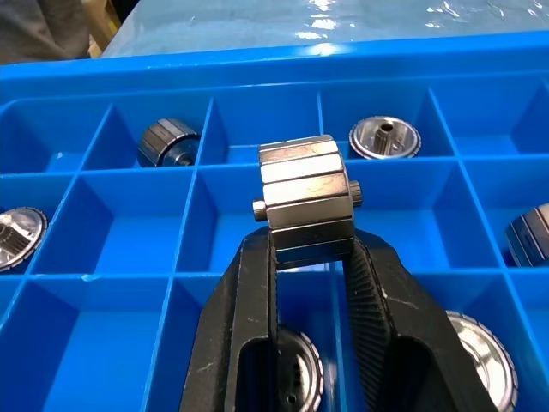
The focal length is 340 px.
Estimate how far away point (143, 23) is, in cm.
30.0
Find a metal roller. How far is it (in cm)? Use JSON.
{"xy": [304, 193], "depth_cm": 8.6}
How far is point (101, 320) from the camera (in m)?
0.140
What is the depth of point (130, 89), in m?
0.160
